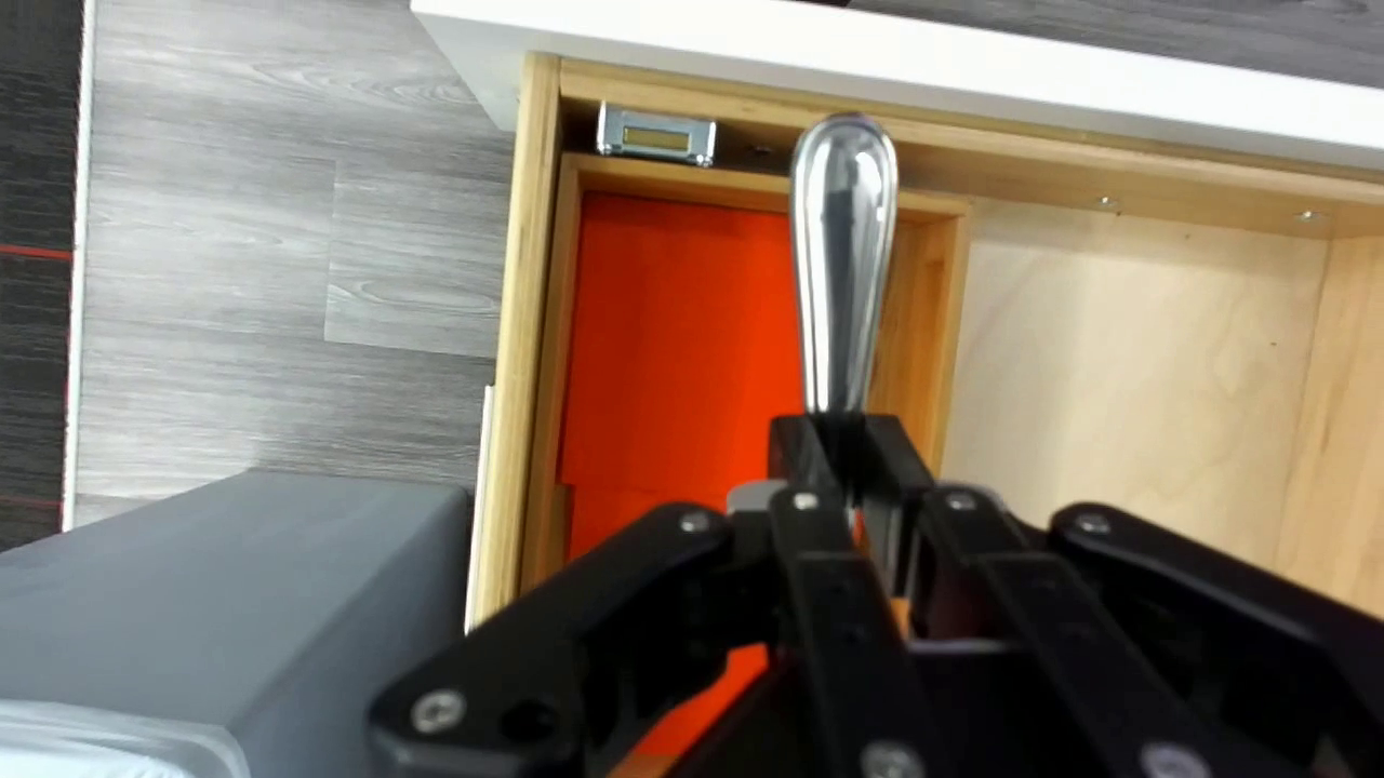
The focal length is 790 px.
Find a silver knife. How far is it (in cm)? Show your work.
Position in the image: (843, 258)
Edges: (844, 116), (844, 414)
Span in pixels = 414 - 116 = 298 px
Actual span: about 6.0 cm
Depth = focal length * actual span / span in pixels = 790 * 6.0 / 298 = 15.9 cm
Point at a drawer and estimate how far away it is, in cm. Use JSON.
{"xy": [1146, 345], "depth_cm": 37.2}
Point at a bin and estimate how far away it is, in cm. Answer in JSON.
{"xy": [108, 746], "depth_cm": 36.2}
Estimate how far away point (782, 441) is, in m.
0.16
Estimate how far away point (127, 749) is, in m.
0.36
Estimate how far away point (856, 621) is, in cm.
9.1
